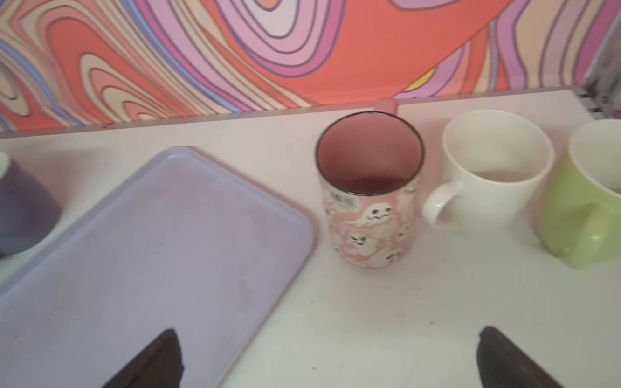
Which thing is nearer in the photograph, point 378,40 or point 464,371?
point 464,371

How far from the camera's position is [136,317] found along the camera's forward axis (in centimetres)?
32.3

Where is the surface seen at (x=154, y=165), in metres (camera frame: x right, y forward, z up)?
(-0.217, 0.446, 0.039)

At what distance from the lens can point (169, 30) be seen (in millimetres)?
436

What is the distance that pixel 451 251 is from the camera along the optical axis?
310mm

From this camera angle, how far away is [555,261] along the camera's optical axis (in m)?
0.287

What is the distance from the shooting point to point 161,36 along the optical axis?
1.454ft

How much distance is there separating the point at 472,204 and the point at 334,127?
0.128 metres

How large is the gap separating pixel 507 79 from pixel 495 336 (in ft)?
1.559

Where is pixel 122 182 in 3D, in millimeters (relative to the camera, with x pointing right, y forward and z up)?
(-247, 425, 16)

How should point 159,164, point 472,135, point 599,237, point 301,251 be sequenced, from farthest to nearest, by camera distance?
point 159,164
point 301,251
point 472,135
point 599,237

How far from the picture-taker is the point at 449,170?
25.3cm

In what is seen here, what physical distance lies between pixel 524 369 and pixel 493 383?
16 mm

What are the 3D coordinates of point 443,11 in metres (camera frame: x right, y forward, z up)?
(0.173, 0.384, 0.224)

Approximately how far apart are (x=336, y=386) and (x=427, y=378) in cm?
7.2

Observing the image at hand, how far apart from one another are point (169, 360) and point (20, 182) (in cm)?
40.8

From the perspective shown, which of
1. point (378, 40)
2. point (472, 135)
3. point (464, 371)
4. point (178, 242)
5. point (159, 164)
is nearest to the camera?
point (464, 371)

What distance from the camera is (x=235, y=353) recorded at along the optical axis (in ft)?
0.947

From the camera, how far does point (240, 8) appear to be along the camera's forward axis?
407 millimetres

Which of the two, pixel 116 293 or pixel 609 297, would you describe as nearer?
pixel 609 297

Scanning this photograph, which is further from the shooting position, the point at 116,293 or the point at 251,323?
the point at 116,293

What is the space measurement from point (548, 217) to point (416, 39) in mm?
271

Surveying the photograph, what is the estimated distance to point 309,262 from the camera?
32.8cm
